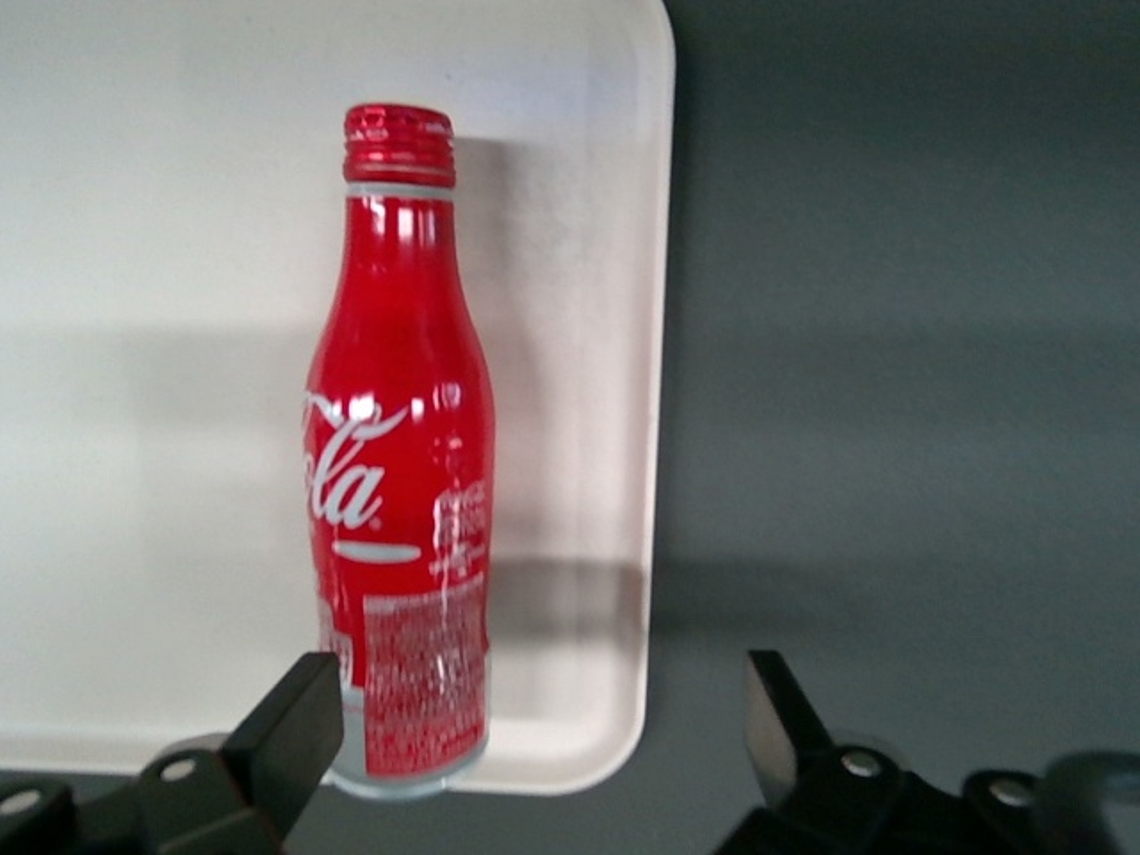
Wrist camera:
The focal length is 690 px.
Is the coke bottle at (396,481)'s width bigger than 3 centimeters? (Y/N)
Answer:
Y
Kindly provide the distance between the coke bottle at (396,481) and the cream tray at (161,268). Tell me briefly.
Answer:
11.5 centimeters or so.
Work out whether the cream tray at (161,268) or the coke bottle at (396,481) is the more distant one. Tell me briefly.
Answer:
The cream tray is the more distant one.
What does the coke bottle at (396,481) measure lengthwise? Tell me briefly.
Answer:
around 17.6 centimeters
